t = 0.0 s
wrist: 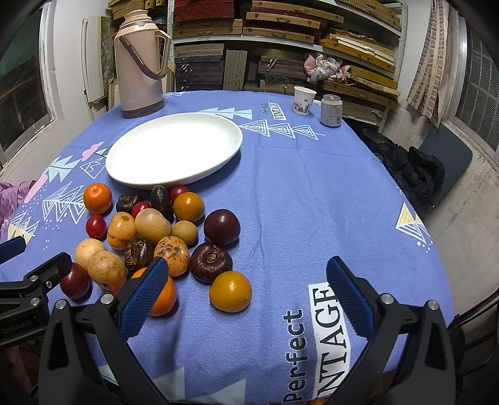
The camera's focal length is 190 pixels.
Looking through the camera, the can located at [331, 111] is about 457 mm away.
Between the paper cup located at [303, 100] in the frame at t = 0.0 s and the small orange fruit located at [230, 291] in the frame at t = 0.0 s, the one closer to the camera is the small orange fruit.
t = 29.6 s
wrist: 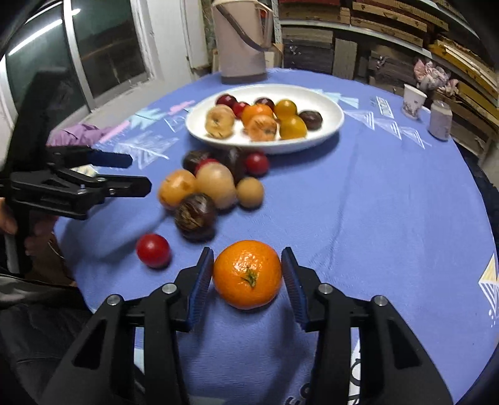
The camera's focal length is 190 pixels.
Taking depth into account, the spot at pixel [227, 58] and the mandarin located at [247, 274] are 616 mm apart.
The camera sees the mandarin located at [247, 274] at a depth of 102 mm.
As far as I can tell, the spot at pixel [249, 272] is 103 mm from the camera.
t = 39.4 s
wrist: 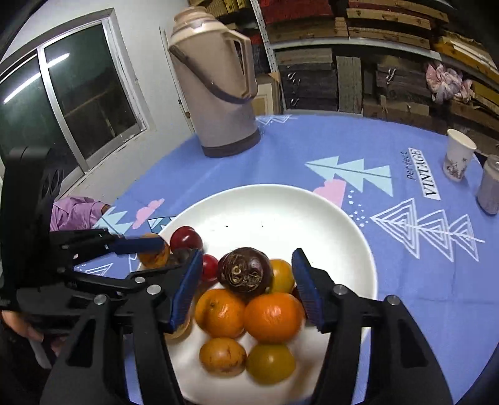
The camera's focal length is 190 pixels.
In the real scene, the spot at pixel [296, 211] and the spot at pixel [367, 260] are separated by 109 mm, point to point.
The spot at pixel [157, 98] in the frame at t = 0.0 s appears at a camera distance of 512 mm.
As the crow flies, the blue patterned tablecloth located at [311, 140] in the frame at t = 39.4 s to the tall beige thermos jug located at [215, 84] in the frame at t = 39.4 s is 238 mm.
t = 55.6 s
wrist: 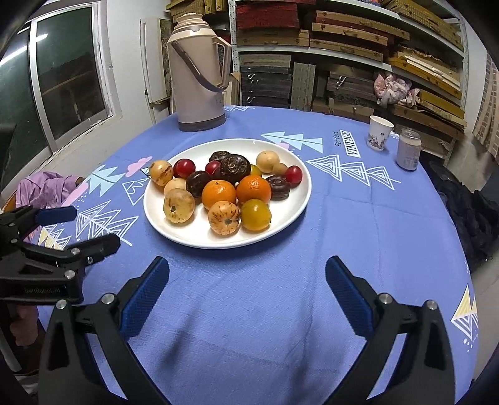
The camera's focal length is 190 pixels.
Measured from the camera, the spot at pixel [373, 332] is 46 mm away.
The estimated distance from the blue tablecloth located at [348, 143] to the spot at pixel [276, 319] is 461 mm.
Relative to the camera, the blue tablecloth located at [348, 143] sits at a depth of 441 mm.
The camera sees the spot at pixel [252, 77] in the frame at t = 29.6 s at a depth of 504 mm.
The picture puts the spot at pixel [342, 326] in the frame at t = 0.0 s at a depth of 144 mm.
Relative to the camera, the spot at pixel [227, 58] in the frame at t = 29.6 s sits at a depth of 464 mm.
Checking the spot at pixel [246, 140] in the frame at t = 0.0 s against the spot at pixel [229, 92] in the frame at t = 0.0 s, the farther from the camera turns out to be the spot at pixel [229, 92] in the frame at t = 0.0 s.
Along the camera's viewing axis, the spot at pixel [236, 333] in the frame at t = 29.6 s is 114 mm out.
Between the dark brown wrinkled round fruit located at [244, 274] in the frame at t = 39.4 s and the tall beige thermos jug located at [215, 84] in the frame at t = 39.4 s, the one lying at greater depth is the tall beige thermos jug.
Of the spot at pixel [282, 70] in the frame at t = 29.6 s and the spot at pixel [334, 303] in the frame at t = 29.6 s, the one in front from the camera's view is the spot at pixel [334, 303] in the frame at t = 29.6 s.
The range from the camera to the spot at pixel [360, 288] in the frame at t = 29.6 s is 124 mm.
